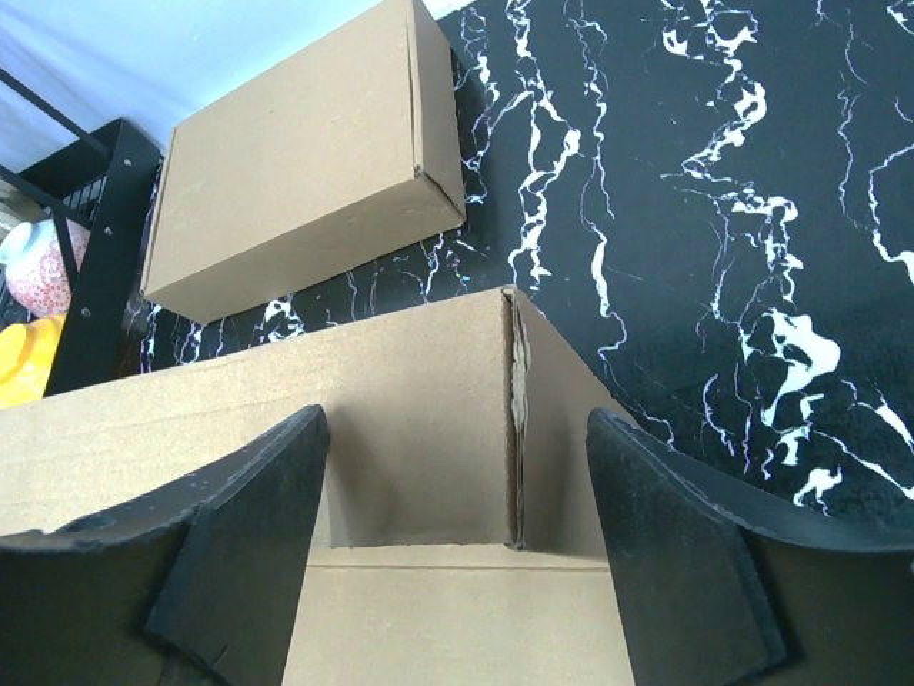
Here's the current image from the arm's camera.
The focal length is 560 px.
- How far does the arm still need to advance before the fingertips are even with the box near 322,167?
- 26.1 cm
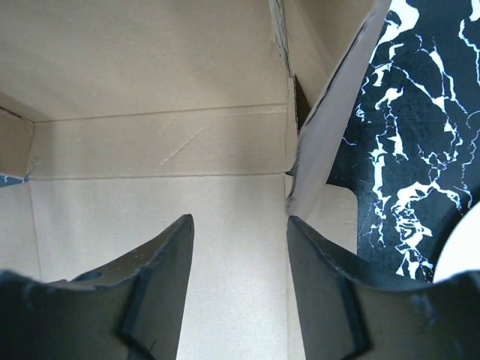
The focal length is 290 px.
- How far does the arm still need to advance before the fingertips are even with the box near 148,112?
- 14.9 cm
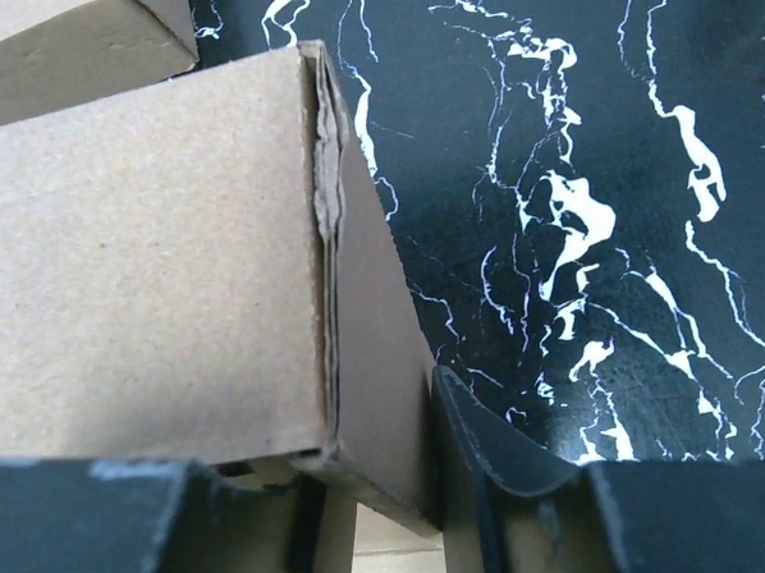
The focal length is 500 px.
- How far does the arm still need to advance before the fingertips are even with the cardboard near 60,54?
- 17.3 cm
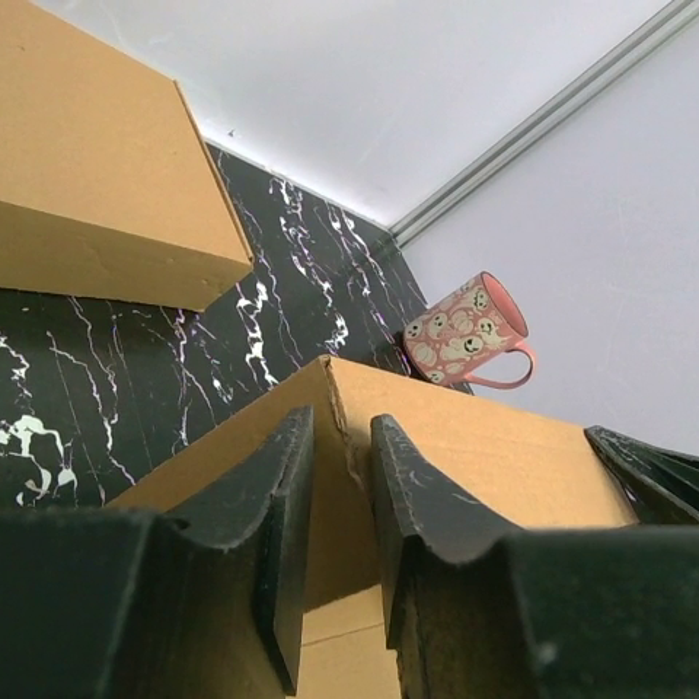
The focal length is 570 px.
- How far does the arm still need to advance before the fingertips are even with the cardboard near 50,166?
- 17.8 cm
